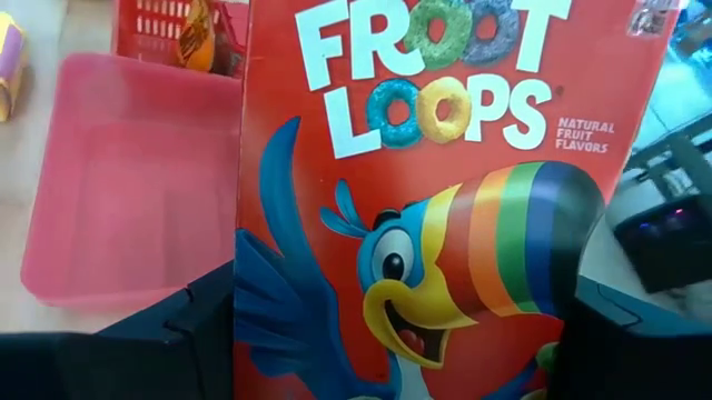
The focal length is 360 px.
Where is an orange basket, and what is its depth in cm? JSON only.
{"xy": [149, 20], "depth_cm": 36.1}
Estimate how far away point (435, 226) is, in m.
0.06
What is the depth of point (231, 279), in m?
0.08
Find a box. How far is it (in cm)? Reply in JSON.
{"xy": [443, 111], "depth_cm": 6.0}
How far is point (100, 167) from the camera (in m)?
0.29
